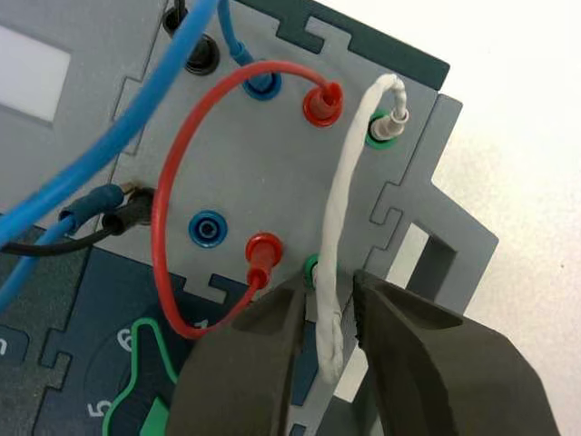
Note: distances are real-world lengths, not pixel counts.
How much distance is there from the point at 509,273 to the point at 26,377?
25.9 centimetres

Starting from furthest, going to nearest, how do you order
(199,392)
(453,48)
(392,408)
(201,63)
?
(453,48), (201,63), (392,408), (199,392)

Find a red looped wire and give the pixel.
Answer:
(163,209)

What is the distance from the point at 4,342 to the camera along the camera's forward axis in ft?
0.493

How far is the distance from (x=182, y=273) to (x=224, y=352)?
0.075m

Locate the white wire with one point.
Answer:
(338, 204)

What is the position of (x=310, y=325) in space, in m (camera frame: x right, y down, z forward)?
(0.008, 0.042, 0.151)

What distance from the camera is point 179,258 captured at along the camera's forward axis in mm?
146

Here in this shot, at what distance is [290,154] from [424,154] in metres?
0.049

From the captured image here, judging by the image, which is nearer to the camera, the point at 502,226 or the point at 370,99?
the point at 370,99

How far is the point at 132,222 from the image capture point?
0.118m

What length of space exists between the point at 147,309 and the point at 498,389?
4.82 inches

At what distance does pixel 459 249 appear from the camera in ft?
0.484

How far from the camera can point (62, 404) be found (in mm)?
156

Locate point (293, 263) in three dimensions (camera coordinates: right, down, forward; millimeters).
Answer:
(1, 17, 147)

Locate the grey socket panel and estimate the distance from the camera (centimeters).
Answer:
[235, 182], 14.1 centimeters

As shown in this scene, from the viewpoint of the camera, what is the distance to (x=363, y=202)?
14.3cm

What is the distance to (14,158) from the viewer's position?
13.8cm

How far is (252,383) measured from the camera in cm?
7.0
